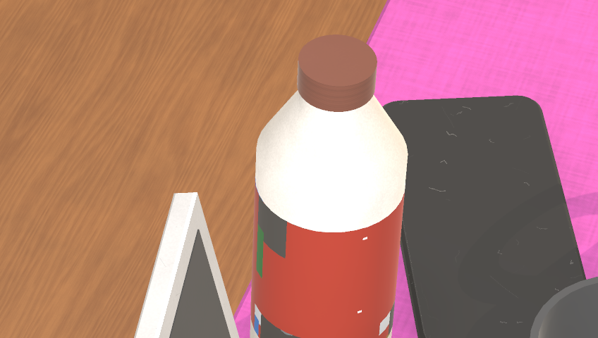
Prompt: Please report the distance between the lens and the spot at <576, 273>.
Response: The depth is 109.0 centimeters.

Prompt: distance from camera to the bottle at <328, 203>?
Response: 97.2 centimeters from the camera.

Prompt: Which object has the greater depth, the spot at <567, 224> or the spot at <167, 44>?
Response: Probably the spot at <167, 44>.

Prompt: Checking: how far is the spot at <475, 288> from my camera right now?
Response: Close to 108.1 centimeters.

